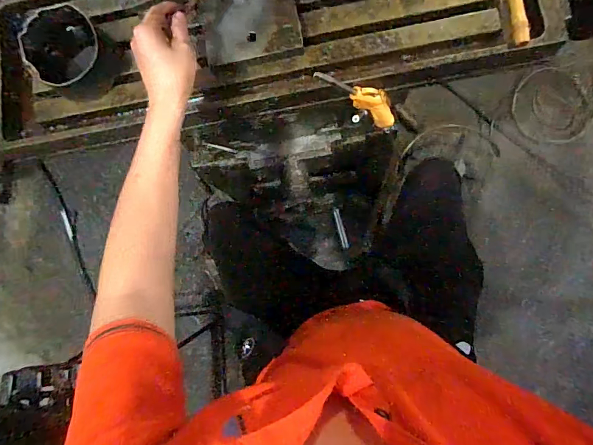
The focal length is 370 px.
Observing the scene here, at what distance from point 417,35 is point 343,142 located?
8.85 inches

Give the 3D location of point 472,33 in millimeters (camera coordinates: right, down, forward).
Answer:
(225, -241, 460)

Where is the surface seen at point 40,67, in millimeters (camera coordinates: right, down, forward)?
(-343, -208, 508)

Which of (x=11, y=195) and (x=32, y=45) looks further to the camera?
(x=11, y=195)

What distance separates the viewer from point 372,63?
0.489 m

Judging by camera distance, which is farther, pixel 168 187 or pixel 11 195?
pixel 11 195

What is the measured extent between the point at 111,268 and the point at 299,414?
0.241 metres

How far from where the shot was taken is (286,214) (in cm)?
68.2

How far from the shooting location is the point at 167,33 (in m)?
0.411

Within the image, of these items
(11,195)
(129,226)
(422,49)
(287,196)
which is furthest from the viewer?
(11,195)

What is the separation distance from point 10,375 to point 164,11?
0.744 meters

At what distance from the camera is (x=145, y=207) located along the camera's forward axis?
1.284 ft

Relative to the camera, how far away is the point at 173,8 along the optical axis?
42.8 centimetres

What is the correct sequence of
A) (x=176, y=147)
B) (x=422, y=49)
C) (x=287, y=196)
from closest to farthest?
(x=176, y=147), (x=422, y=49), (x=287, y=196)

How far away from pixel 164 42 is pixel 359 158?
38.8cm

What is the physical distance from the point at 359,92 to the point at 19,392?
0.826 metres

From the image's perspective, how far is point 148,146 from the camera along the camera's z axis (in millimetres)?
396

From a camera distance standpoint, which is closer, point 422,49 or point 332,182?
point 422,49

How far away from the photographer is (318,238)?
0.699m

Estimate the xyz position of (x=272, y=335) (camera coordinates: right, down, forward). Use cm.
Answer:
(-4.2, 20.0, 67.4)

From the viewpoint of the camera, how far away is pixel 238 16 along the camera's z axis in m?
0.497

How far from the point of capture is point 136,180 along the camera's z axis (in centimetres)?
39.1

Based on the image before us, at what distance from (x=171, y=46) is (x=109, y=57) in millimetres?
195
